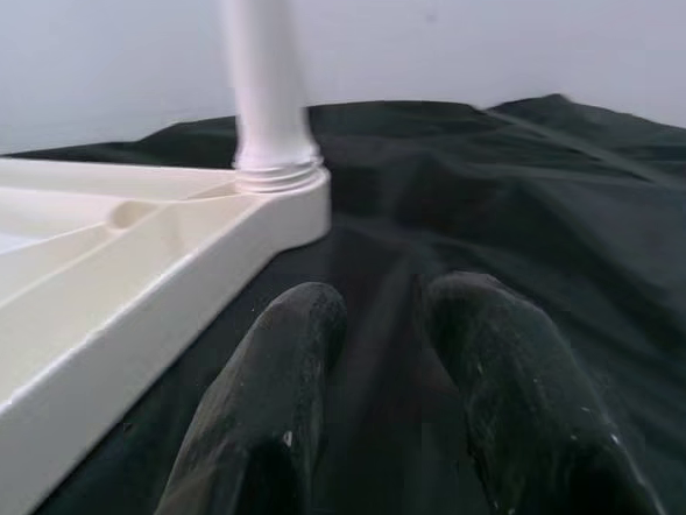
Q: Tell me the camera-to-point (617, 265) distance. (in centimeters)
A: approx. 19.9 centimeters
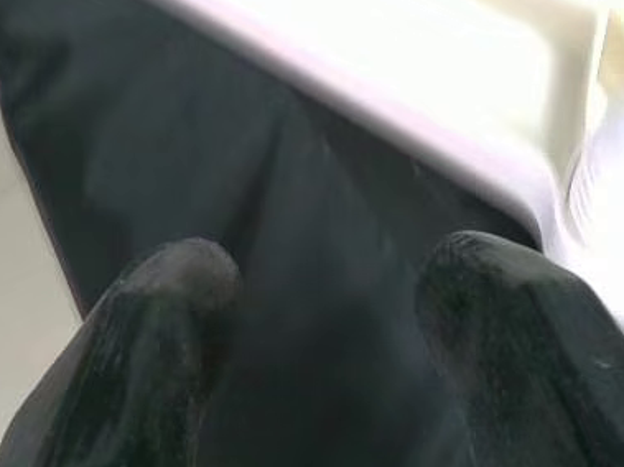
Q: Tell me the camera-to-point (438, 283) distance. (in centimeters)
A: approx. 9.3 centimeters
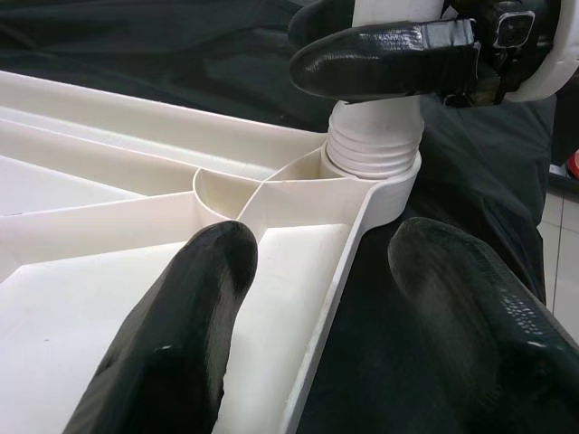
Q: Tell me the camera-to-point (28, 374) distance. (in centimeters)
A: approx. 13.9 centimeters
